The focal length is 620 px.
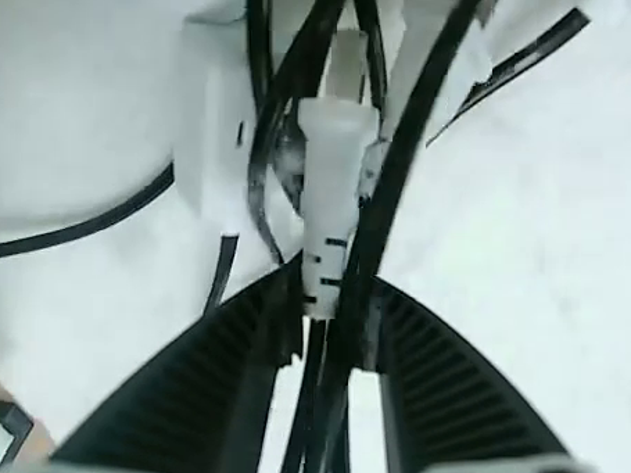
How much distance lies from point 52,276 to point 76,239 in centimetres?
2.2

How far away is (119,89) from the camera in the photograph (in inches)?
6.82

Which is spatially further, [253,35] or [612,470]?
[612,470]

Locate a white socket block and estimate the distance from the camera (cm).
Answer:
[208,126], 15.0 cm

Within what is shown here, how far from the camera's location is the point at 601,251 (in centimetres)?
18.2

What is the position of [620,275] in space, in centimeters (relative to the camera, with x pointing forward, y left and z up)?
(18.6, -9.2, -1.2)

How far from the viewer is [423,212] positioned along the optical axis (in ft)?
0.598

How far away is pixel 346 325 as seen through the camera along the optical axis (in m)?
0.126

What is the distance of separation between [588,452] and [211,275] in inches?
5.95

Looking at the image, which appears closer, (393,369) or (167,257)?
(393,369)

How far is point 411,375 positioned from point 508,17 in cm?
9.5

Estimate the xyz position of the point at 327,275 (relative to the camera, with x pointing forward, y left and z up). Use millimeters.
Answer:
(129, -3, -8)

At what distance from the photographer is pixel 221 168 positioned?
156 mm

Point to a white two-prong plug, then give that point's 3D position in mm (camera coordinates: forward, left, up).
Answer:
(333, 172), at (123, -4, 13)

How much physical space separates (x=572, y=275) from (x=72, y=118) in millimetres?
154

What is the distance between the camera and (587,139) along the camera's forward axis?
16.4cm

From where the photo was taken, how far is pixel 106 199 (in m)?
0.194

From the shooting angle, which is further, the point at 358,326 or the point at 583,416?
the point at 583,416

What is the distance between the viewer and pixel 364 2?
148mm
